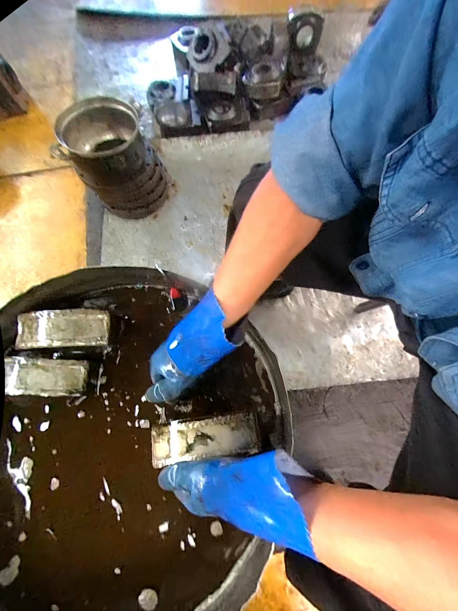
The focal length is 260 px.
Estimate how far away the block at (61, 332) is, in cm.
44.5
